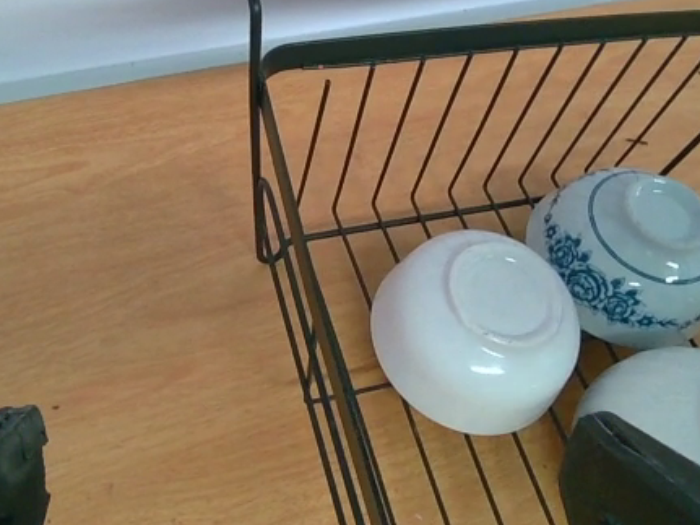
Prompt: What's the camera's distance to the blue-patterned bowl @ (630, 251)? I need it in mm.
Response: 357 millimetres

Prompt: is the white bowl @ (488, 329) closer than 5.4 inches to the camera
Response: nope

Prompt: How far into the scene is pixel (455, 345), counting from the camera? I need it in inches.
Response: 12.5 inches

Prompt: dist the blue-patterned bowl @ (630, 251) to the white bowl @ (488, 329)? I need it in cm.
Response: 10.1 centimetres

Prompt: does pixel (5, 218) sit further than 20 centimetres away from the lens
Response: yep

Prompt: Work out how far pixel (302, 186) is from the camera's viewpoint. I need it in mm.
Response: 414 millimetres

